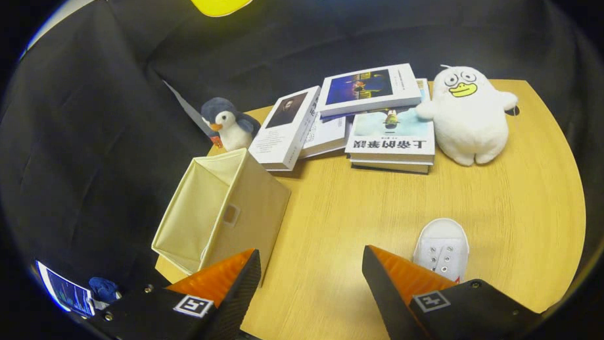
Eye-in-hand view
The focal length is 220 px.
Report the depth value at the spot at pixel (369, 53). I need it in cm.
56.9cm
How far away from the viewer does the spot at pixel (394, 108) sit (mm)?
415mm
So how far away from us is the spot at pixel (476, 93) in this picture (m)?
0.244m
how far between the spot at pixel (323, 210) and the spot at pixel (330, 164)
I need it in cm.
12.8cm
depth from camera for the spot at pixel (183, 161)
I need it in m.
1.101m
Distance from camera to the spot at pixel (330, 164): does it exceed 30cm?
yep
